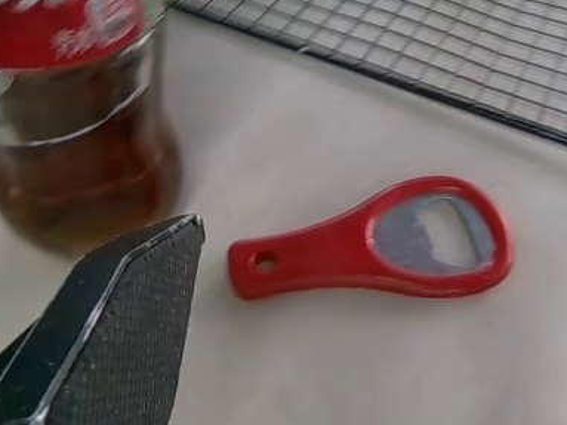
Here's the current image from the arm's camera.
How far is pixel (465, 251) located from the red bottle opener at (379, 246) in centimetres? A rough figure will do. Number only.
3
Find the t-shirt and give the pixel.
no t-shirt in view
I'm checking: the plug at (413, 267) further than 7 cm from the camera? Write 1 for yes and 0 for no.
plug not found
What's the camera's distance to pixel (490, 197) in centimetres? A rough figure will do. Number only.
20
